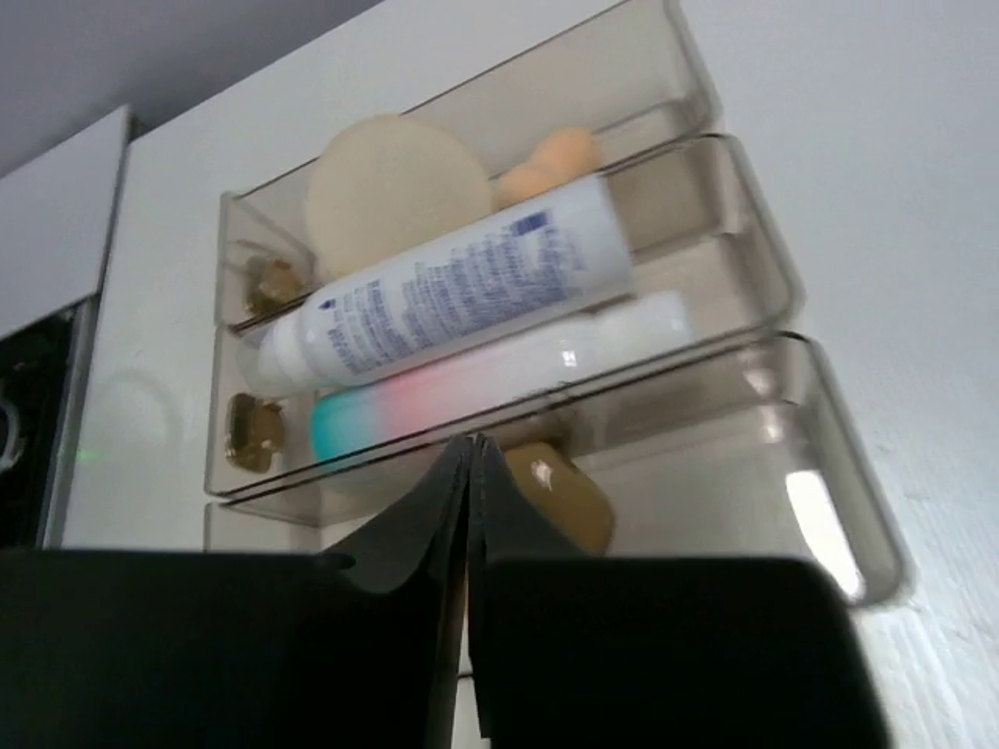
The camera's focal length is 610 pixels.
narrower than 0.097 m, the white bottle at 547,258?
Yep.
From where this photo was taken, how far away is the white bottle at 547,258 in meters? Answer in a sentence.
Along the camera's viewing axis, the white bottle at 547,258 is 0.202 m out.
